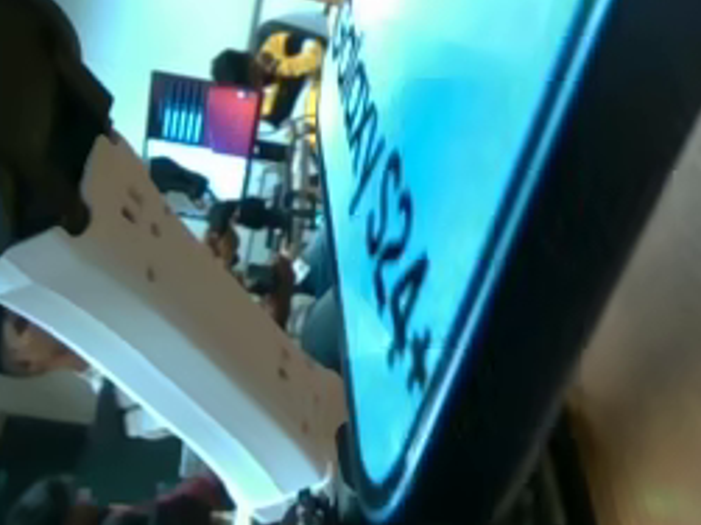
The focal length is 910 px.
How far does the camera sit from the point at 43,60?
1.008 feet

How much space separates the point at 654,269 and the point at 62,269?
288mm

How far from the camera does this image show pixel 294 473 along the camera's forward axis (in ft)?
1.35

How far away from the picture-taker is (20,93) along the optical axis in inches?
11.41

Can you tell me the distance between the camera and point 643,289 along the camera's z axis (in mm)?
461

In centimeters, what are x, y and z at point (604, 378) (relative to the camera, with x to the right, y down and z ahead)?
(13.9, 6.3, 49.1)

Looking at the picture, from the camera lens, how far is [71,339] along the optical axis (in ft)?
1.15

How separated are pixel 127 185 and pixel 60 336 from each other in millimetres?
64

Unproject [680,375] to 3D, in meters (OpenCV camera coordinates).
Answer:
(0.153, 0.052, 0.413)

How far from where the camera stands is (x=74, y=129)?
325 millimetres

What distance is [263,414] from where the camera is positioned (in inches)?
15.39

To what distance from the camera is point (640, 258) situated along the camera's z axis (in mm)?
470

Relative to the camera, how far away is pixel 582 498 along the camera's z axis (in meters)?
0.48

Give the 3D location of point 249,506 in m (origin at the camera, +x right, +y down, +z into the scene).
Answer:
(-0.046, 0.114, 0.433)
